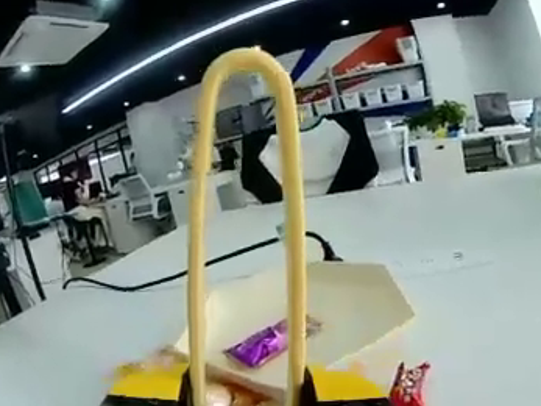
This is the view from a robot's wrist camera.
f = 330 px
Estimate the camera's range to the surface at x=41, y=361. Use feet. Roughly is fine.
It's roughly 1 ft from the lens.
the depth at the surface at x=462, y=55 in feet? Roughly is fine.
It's about 13 ft away.
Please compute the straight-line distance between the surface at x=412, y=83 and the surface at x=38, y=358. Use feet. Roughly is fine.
16 ft
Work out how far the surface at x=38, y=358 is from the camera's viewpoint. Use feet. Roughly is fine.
1 ft or so.
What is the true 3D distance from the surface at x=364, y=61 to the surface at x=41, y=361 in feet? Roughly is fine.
Close to 17 ft.
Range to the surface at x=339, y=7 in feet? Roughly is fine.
Looks like 13 ft.
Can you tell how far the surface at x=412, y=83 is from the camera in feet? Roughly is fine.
It's 14 ft away.
